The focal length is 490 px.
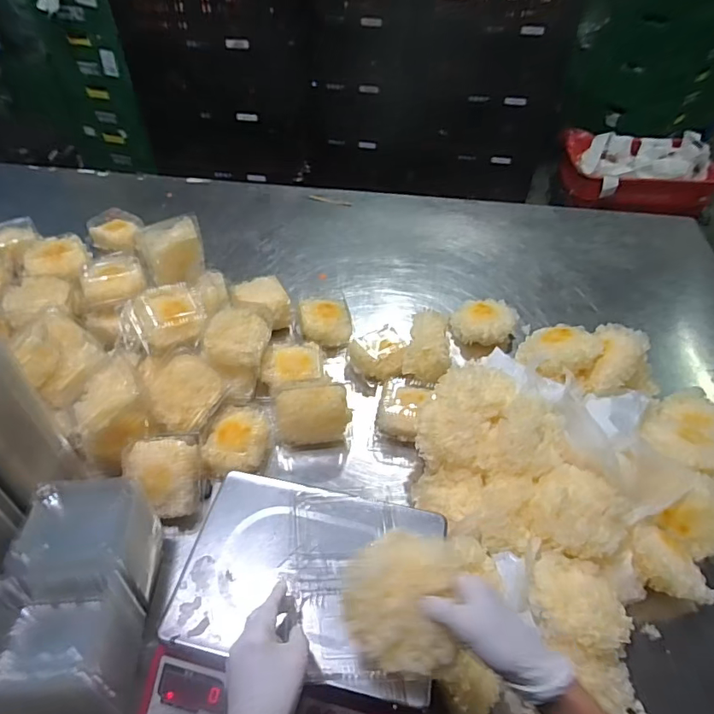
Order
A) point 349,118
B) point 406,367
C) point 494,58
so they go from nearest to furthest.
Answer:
point 406,367, point 494,58, point 349,118

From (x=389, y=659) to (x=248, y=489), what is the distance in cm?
28.8

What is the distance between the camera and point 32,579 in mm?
506

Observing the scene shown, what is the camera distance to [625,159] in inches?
82.50

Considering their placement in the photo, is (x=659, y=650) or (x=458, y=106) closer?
(x=659, y=650)

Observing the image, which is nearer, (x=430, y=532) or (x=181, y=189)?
(x=430, y=532)

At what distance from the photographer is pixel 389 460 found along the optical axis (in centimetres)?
79.4

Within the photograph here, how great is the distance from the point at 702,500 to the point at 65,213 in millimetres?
1564

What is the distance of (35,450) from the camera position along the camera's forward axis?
1.929 ft

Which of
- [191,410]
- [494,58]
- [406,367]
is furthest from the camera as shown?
[494,58]

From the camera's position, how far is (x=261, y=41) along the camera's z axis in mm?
1687

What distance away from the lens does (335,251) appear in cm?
116.6

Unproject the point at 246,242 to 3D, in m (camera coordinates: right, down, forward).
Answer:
(-0.270, -0.267, 1.196)

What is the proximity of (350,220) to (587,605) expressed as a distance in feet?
3.211

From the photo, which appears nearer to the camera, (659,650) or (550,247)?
(659,650)

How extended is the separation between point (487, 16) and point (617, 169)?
753 mm

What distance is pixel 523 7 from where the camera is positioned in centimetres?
176.7

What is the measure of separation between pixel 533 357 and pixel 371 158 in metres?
1.626

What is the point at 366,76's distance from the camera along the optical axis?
203.2cm

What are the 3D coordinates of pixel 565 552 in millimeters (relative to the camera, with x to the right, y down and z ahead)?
(273, 260, 634)

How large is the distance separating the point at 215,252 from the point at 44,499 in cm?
73.2

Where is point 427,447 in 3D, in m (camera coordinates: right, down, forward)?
(0.103, 0.139, 0.721)

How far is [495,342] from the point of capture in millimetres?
944
